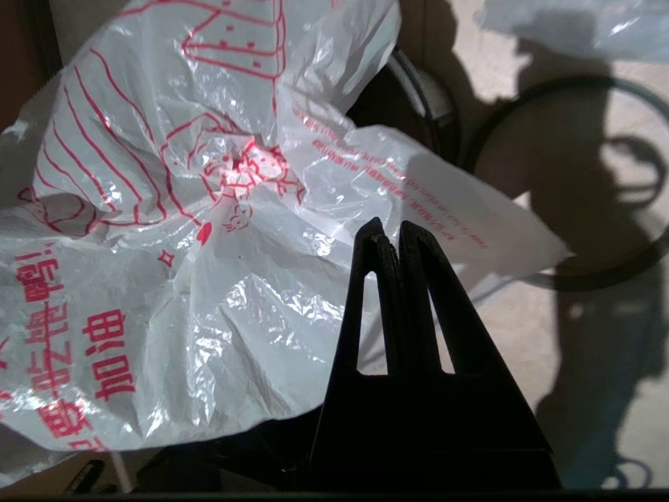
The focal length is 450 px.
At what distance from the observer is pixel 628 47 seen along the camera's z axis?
0.404 m

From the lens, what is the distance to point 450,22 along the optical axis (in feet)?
1.663

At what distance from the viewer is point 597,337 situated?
561 millimetres

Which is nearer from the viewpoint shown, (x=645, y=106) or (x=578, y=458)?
(x=645, y=106)

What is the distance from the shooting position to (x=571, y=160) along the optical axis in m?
0.503

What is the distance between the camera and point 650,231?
49.4 cm

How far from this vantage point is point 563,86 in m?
0.480

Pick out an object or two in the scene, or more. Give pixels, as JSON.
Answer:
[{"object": "bag", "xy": [179, 278]}]

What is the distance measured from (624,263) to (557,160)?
150 millimetres

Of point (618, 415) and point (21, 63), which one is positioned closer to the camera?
point (618, 415)

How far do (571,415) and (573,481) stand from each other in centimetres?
11.2

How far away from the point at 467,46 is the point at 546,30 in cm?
10.1

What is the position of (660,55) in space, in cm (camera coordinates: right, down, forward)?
(30.7, -18.5, 40.3)

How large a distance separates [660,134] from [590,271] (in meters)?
0.173

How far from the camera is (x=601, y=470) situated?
24.46 inches

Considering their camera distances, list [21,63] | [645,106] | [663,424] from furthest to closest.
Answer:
[21,63]
[663,424]
[645,106]

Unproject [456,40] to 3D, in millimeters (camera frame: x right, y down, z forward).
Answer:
(141, -244, 511)

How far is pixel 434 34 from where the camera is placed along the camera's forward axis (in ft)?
1.699
